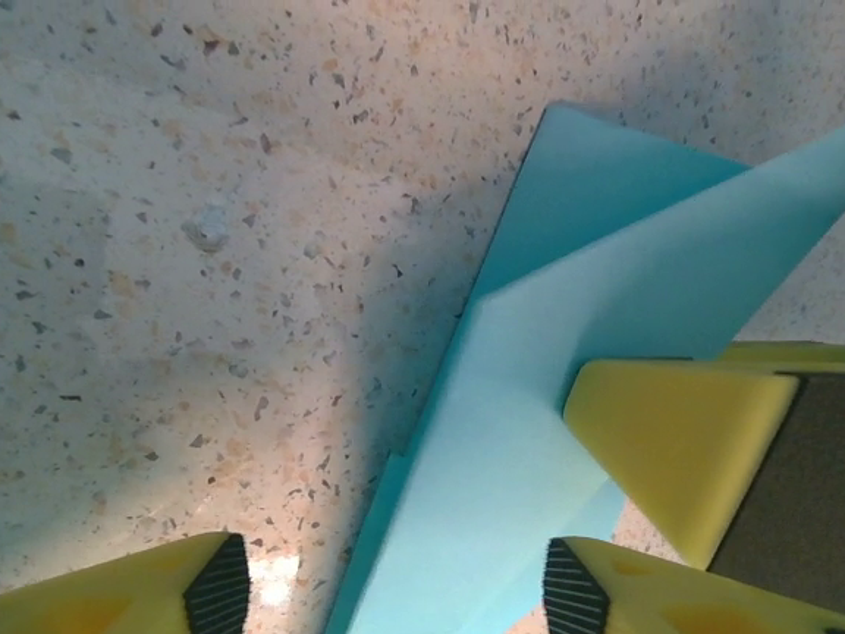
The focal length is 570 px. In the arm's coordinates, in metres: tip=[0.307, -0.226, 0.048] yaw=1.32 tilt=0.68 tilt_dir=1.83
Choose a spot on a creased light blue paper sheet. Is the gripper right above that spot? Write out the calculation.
Creased light blue paper sheet: at (641, 245)
Where the gripper would land: (296, 485)
Gap right in the image ≈ 0.068 m
Gap up in the image ≈ 0.052 m
Image right, in the arm's axes = (cos(yaw), sin(yaw)) = (cos(1.32), sin(1.32)) = (0.248, 0.969)
Image up, in the arm's axes = (-sin(yaw), cos(yaw)) = (-0.969, 0.248)
Move = gap right · image right + gap up · image up = 0.068 · (0.248, 0.969) + 0.052 · (-0.969, 0.248) = (-0.034, 0.079) m
New position = tip + move = (0.307, -0.226) + (-0.034, 0.079) = (0.273, -0.147) m
Distance to move = √((-0.034)² + 0.079²) = 0.086 m
Lined up (within 0.02 m)? 0.086 ≥ 0.02, so no
